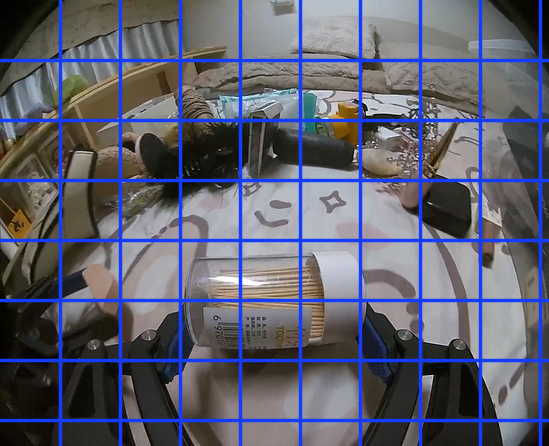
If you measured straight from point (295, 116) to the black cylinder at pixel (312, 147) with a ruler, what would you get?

Roughly 7.9 cm in a straight line.

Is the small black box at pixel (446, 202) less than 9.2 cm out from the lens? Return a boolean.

False

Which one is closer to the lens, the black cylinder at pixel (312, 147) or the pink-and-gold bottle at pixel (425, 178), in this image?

The pink-and-gold bottle is closer.

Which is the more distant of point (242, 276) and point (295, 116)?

Looks like point (295, 116).

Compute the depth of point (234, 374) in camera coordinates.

Close to 10.6 cm.

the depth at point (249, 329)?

About 8.0 cm from the camera.

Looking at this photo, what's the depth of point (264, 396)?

The camera is 9.4 cm from point (264, 396).

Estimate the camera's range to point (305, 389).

That's 9.4 cm.

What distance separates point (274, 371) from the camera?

Maybe 10.5 cm.

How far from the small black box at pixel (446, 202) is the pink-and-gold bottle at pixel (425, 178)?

approx 3.2 cm

